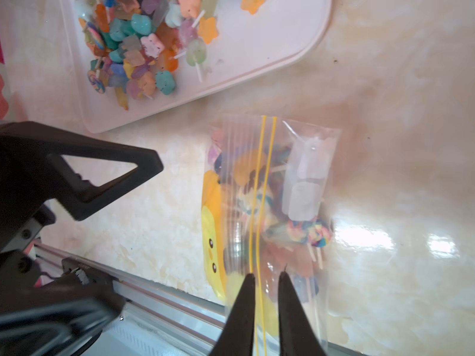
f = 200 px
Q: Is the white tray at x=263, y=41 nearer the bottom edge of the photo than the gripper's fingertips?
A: No.
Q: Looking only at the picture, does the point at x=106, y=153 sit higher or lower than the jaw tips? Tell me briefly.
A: In the picture, the point at x=106, y=153 appears higher than the jaw tips.
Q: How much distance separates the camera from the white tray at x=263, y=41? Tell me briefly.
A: 17.0 centimeters.
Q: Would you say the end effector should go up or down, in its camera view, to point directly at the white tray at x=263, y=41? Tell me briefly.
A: Looks like up.
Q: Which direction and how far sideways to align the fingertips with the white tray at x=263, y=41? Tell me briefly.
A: From here, 0.2 centimeters left.
